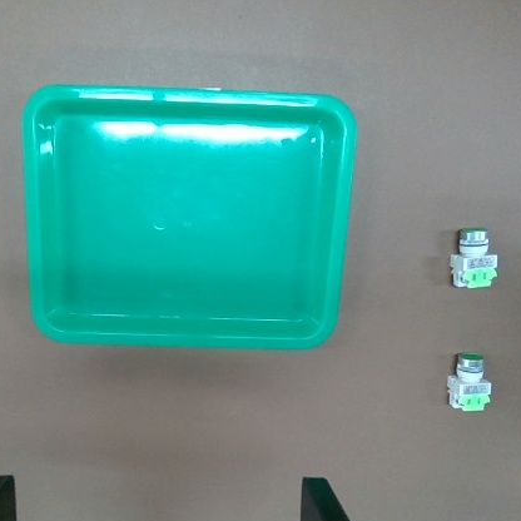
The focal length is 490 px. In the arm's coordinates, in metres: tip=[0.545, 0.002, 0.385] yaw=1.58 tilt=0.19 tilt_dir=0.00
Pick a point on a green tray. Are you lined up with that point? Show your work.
Green tray: pixel (187, 226)
Spot straight below the gripper: (181, 265)
Gap right in the image: about 0.007 m
Gap up in the image: about 0.044 m
Image right, in the arm's axes = (cos(yaw), sin(yaw)) = (cos(1.58), sin(1.58)) = (-0.009, 1.000)
Image up, in the arm's axes = (-sin(yaw), cos(yaw)) = (-1.000, -0.009)
Move = gap right * image right + gap up * image up = 0.007 * (-0.009, 1.000) + 0.044 * (-1.000, -0.009) = (-0.044, 0.007) m
Goal = tip + move = (0.545, 0.002) + (-0.044, 0.007) = (0.501, 0.009) m
Length of the move = sqrt((-0.044)^2 + 0.007^2) = 0.045 m
Lined up (within 0.02 m)? 0.045 >= 0.02, so no
